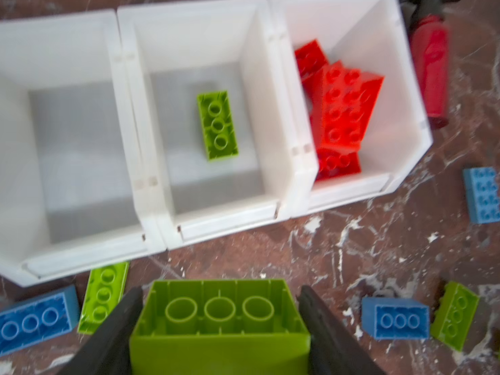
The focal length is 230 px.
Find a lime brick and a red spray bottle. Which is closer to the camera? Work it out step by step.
Lime brick: pixel (218, 324), depth ≈ 8.4 cm
Red spray bottle: pixel (429, 72), depth ≈ 24.6 cm
Comparison: 8.4 < 24.6
Answer: lime brick
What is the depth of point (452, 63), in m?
0.30
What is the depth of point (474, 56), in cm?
30.9
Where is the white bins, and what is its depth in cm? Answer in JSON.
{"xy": [122, 110], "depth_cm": 16.4}
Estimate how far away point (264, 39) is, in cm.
18.4
